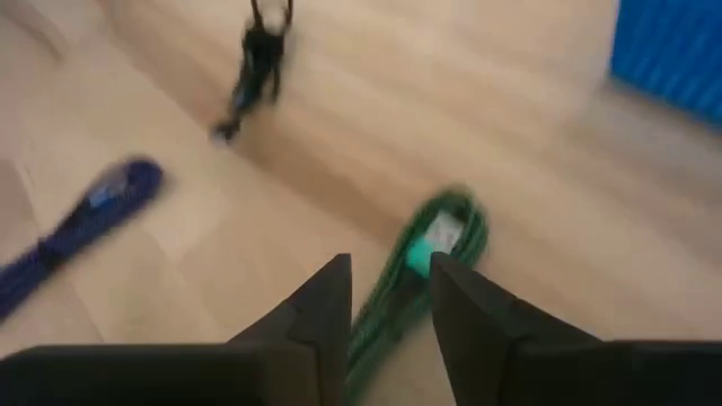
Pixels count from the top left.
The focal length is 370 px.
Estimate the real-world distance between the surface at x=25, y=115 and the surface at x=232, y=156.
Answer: approximately 7.8 inches
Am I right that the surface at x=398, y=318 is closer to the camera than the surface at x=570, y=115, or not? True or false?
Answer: true
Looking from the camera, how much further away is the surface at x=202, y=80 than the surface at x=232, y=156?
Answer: approximately 1.5 inches
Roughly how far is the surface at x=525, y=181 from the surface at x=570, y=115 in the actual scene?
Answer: approximately 1.7 inches
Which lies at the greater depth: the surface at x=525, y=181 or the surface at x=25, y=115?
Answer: the surface at x=25, y=115
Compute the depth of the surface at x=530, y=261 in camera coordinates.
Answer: approximately 5.9 inches
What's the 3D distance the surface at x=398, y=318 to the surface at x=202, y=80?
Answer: approximately 8.2 inches
